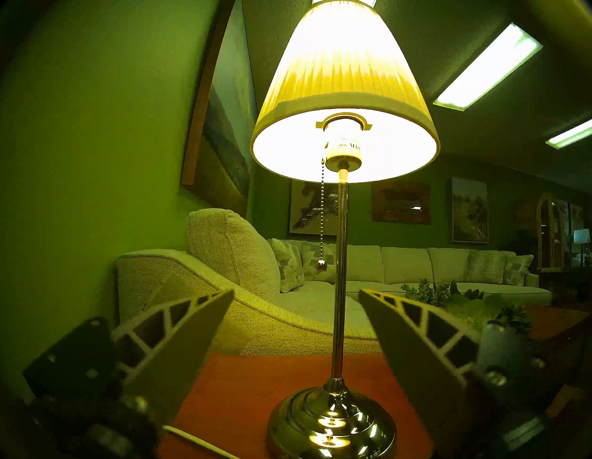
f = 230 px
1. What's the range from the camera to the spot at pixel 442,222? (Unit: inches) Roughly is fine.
Its depth is about 123 inches.
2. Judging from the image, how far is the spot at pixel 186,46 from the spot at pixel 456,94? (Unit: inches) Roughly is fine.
The distance is about 97 inches.
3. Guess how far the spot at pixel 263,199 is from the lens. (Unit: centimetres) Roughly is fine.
Around 291 centimetres.
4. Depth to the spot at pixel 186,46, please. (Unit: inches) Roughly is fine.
Approximately 29 inches.
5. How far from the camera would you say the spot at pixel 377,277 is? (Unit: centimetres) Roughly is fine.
The depth is 260 centimetres.
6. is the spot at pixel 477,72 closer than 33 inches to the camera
No.
